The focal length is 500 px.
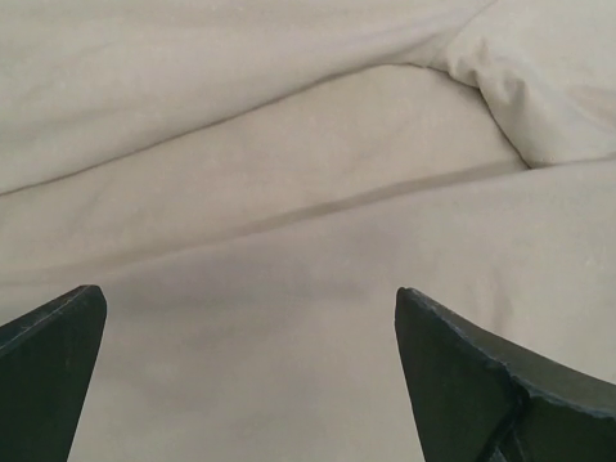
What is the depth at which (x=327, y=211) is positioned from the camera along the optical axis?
253mm

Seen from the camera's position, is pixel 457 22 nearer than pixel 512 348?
No

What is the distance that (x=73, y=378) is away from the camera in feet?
0.401

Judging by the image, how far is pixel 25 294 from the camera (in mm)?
211

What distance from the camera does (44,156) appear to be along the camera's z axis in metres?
0.216

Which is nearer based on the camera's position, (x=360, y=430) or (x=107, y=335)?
(x=107, y=335)

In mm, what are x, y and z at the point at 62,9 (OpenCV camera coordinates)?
(-114, -103, 222)

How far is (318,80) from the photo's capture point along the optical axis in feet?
0.838

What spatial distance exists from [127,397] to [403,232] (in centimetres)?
15.6

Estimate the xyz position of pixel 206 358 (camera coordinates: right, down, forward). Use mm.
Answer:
(-48, 59, 232)

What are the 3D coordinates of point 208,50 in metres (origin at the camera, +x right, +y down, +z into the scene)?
(-0.049, -0.088, 0.240)

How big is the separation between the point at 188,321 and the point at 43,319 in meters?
0.124

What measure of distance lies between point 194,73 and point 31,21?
0.077m

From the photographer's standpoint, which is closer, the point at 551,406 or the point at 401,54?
the point at 551,406

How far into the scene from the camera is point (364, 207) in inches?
10.20

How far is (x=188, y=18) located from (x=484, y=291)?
0.208 m

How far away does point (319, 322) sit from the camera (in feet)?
0.817

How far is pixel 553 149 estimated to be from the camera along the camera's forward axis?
293 millimetres

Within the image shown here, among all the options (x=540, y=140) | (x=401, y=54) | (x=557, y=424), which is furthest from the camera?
(x=540, y=140)

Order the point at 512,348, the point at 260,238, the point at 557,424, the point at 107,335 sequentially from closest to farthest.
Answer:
the point at 557,424 < the point at 512,348 < the point at 107,335 < the point at 260,238

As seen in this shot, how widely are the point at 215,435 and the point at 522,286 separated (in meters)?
0.181

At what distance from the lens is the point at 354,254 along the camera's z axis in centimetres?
25.6

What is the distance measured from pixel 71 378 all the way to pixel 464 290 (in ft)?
0.682
